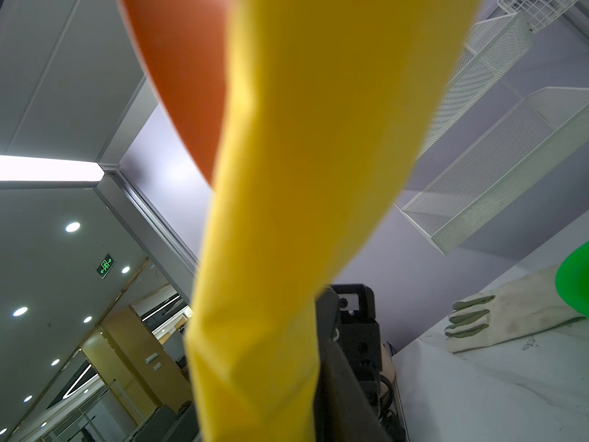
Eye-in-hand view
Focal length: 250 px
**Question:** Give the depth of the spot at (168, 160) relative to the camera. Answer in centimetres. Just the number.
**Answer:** 75.3

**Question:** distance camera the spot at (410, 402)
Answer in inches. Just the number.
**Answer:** 18.7

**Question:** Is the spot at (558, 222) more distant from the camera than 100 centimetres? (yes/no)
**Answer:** No.

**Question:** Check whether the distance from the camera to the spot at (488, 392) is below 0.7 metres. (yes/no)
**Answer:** Yes.

